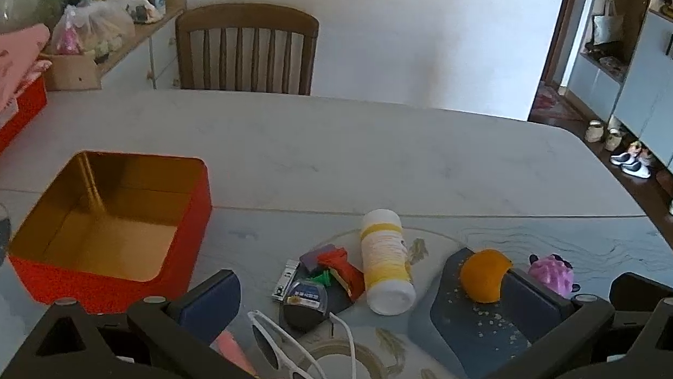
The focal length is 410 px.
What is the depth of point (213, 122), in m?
0.614
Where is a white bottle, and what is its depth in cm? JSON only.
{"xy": [382, 246], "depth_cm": 38.6}
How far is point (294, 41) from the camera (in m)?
1.213
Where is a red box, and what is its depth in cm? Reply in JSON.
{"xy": [30, 102], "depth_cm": 54.2}
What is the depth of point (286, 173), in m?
0.535
